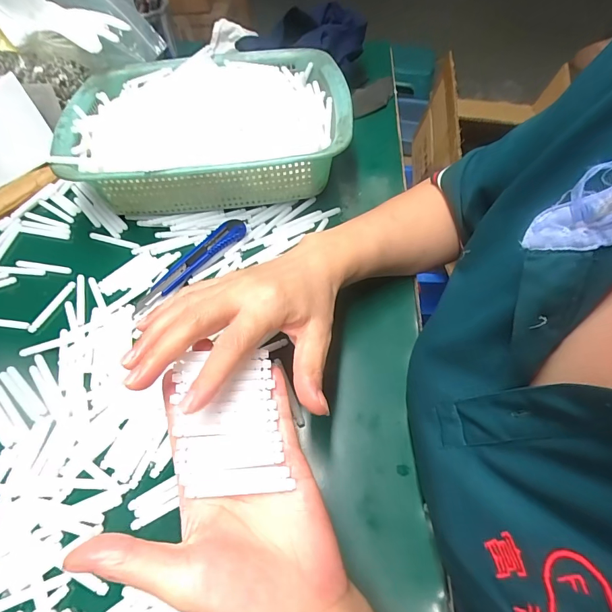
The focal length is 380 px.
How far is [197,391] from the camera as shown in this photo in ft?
0.669

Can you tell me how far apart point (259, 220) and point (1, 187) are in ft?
1.028

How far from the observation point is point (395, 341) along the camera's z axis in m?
0.343

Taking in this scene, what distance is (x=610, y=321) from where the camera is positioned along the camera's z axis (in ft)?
0.572

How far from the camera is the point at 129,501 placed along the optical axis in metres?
0.271

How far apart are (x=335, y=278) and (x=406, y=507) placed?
168 mm

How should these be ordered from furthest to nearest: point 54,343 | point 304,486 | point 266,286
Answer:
point 54,343 → point 266,286 → point 304,486

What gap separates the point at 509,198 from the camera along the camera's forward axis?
9.66 inches

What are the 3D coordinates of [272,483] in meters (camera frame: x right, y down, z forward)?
(-0.019, 0.099, 0.214)

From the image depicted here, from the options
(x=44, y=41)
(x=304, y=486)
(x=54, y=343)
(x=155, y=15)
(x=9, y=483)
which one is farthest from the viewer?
(x=155, y=15)

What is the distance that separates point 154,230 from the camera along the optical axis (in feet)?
1.370

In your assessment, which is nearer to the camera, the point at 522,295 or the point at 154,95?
the point at 522,295

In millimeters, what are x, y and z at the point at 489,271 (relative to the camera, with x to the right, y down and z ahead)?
(118, -22, 247)

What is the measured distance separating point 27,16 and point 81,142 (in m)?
0.207

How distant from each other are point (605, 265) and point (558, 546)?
0.408ft

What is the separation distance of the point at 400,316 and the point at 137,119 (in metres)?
0.396

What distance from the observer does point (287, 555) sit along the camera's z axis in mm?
193

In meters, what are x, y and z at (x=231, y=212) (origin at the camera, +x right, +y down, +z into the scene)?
(-0.082, -0.102, 0.421)

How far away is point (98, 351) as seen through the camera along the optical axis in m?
0.331

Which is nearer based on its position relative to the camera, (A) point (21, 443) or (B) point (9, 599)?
(B) point (9, 599)

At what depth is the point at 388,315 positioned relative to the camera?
355mm

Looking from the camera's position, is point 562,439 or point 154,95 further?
point 154,95

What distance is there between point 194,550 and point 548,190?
0.266 metres
